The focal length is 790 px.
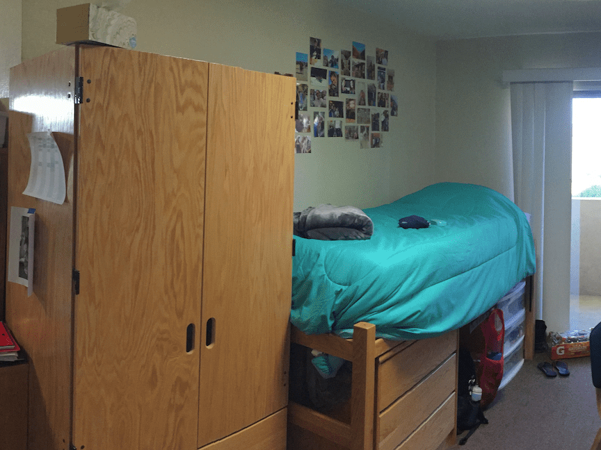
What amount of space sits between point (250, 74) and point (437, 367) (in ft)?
5.74

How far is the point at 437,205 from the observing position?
208 inches

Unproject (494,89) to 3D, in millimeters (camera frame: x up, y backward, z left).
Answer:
(1005, -6024, -1413)

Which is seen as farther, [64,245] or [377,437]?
[377,437]

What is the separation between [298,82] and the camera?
436 cm

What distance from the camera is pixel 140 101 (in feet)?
7.83

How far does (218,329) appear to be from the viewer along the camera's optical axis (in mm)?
2706

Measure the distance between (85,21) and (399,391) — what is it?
1.91 metres

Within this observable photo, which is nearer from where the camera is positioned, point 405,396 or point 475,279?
point 405,396

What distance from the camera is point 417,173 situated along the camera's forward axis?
5999mm

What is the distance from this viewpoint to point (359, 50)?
16.3 ft

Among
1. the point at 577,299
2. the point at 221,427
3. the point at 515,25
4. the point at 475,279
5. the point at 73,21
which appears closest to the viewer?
the point at 73,21

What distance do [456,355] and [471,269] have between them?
0.45 meters

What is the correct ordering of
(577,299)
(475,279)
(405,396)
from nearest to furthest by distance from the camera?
(405,396)
(475,279)
(577,299)

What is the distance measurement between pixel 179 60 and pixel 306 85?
202 centimetres

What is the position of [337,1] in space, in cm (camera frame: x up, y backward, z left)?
(130, -464, -20)

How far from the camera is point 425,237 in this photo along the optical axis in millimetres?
3805

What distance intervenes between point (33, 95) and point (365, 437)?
1707mm

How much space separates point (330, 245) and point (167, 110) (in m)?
1.05

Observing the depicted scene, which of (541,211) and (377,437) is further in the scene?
(541,211)

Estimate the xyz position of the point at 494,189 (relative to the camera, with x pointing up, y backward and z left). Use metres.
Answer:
(0.26, -5.94, -1.39)

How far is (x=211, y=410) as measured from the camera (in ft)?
8.90

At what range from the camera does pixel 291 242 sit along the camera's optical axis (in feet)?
9.89
